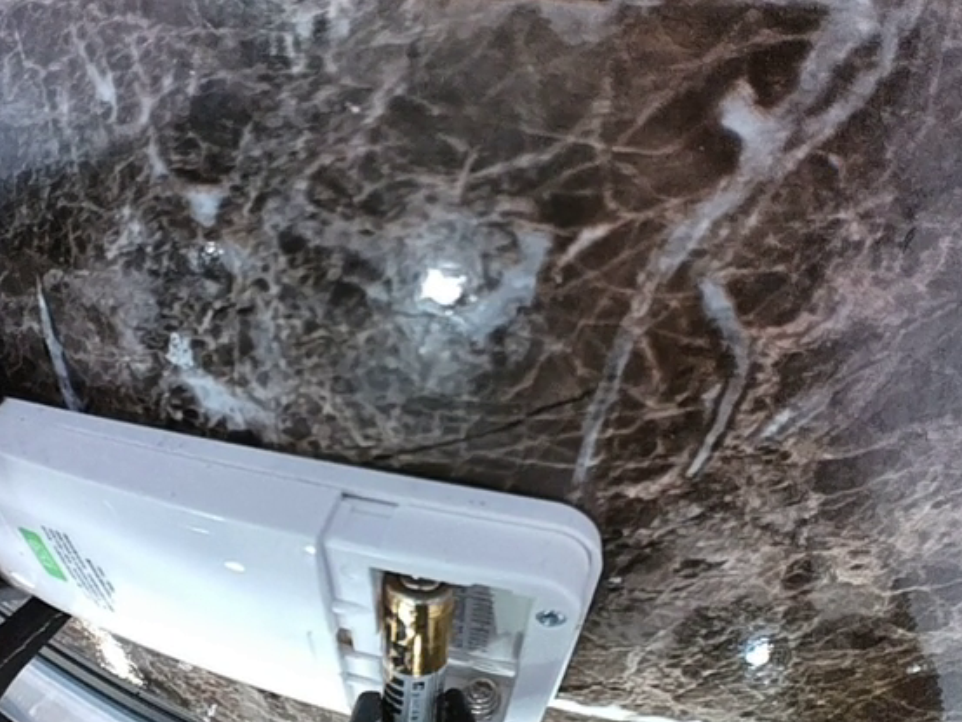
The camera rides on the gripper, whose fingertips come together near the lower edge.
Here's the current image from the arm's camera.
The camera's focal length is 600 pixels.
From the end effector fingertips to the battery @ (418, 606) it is 3.0 cm.
